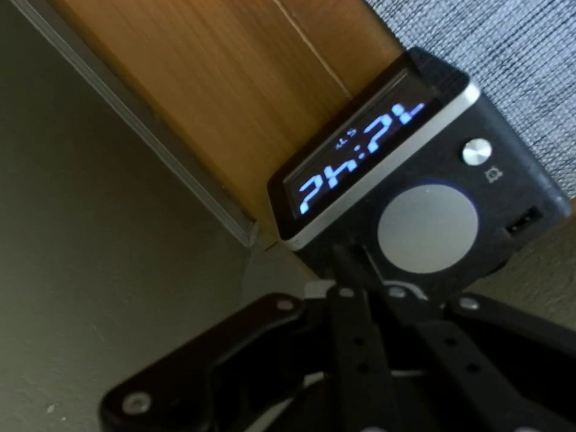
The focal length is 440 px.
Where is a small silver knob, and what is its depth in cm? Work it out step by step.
Pixel: (477, 152)
Endpoints: (463, 160), (489, 143)
Span in pixels = sqrt((489 - 463)^2 + (160 - 143)^2) = 31 px
True span ≈ 1.1 cm
Depth = focal length * true span / span in pixels = 440 * 1.1 / 31 = 15.6 cm
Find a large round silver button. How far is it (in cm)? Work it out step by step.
Pixel: (428, 228)
Endpoints: (379, 245), (476, 212)
Span in pixels = sqrt((476 - 379)^2 + (245 - 212)^2) = 102 px
True span ≈ 3.9 cm
Depth = focal length * true span / span in pixels = 440 * 3.9 / 102 = 16.8 cm
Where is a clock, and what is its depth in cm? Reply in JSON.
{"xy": [416, 165], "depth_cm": 17.0}
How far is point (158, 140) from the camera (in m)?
0.800
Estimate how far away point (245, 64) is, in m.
0.222
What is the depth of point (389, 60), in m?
0.218
